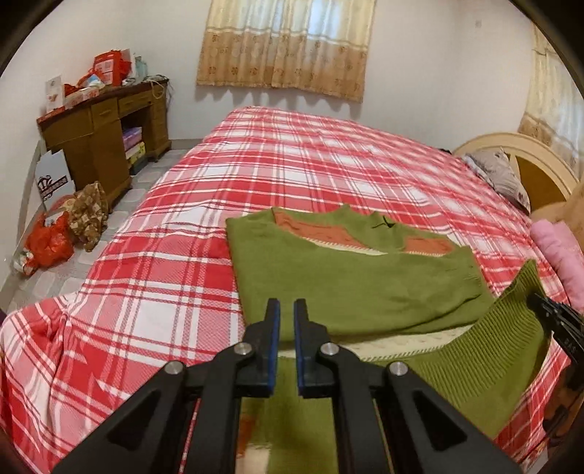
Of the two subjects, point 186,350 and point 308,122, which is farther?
point 308,122

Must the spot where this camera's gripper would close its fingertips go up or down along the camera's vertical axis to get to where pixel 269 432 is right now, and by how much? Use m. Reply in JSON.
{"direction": "down", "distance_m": 0.106}

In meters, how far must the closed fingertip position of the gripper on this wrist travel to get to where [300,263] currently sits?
0.115

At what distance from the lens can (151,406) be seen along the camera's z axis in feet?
0.154

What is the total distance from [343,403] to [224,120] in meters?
0.978

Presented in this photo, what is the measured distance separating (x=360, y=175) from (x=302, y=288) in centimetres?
41.2

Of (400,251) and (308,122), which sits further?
(308,122)

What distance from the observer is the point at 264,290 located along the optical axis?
0.210 m

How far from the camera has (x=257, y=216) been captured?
0.978 ft

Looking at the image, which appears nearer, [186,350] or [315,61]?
[186,350]

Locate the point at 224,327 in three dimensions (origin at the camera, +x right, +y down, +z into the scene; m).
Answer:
(-0.056, 0.072, 0.191)

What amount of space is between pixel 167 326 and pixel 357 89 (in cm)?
217.7

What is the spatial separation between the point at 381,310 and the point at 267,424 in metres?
0.160

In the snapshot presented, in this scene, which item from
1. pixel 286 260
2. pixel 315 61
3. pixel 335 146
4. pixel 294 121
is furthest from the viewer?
pixel 315 61

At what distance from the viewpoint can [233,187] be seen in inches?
14.57

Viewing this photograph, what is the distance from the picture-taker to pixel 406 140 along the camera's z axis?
1.140 m

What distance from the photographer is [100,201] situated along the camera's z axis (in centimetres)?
95.7

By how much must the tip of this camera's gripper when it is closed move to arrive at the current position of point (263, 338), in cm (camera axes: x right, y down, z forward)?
(-0.8, 0.1, -4.6)

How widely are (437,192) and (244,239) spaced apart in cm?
62.4

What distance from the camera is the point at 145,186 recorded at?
1362 millimetres

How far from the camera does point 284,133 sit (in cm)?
69.3

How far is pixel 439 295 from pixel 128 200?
1.657 metres

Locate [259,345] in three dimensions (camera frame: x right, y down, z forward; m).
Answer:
(-0.010, 0.037, 0.081)

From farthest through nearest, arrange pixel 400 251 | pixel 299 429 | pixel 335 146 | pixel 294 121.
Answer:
pixel 294 121
pixel 335 146
pixel 400 251
pixel 299 429

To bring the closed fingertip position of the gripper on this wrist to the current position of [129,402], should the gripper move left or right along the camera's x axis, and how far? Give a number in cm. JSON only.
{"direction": "left", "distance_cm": 4.7}

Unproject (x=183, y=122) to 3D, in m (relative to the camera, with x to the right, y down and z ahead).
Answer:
(-0.985, -1.224, 1.749)

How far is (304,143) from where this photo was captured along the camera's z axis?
0.635 m
